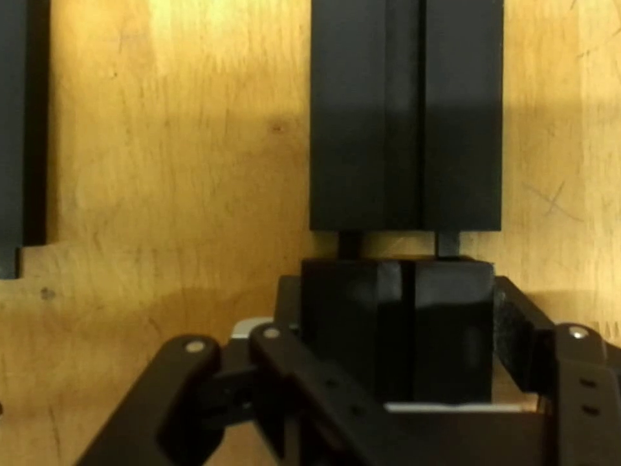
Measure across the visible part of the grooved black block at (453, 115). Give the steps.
Actual size ≈ 2.6 cm
Opposite edges: (425, 115), (502, 115)
Size in pixels = 502 - 425 = 77 px
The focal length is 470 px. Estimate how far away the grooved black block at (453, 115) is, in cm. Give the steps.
Depth = focal length * actual size / size in pixels = 470 * 2.6 / 77 = 15.9 cm
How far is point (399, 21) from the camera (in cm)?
16.3
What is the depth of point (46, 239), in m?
0.176
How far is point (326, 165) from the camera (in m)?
0.162
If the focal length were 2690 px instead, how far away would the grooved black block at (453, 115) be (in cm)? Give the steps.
Depth = focal length * actual size / size in pixels = 2690 * 2.6 / 77 = 90.8 cm
